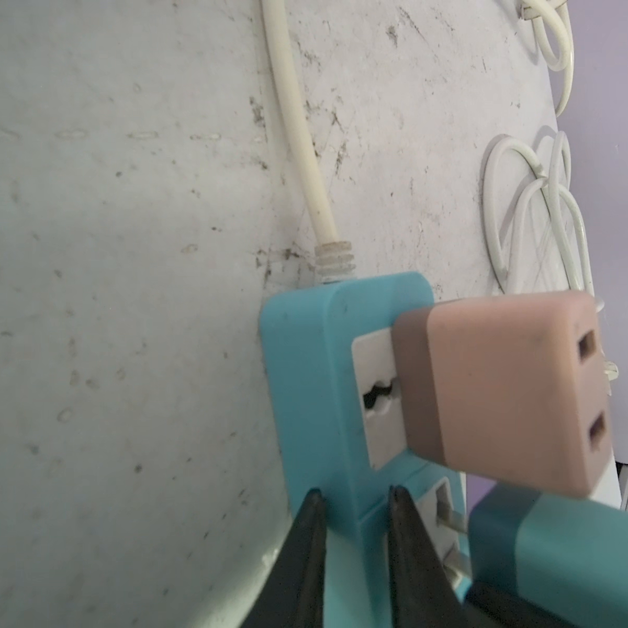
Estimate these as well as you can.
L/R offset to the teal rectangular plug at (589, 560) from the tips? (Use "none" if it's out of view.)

Right: 50 mm.

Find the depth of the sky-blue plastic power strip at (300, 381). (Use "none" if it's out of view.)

About 96 mm.

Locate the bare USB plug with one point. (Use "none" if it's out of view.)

none

